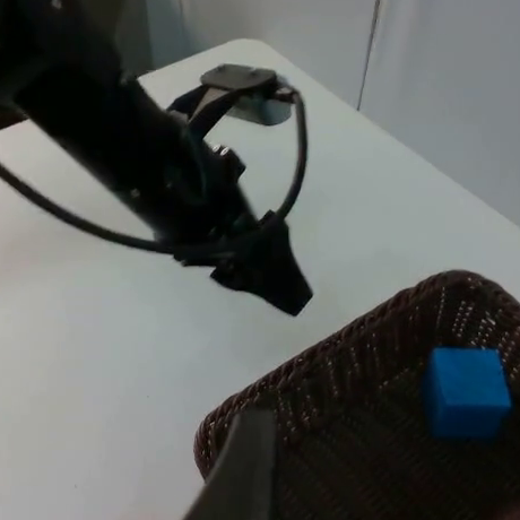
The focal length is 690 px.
Which way, left or right, should the small blue cube located at (x=466, y=395) be dragged across the image to reach the basket located at (x=361, y=457)?
=> left
In terms of width, is the small blue cube located at (x=466, y=395) smaller than 100 millimetres? Yes or no?
=> yes
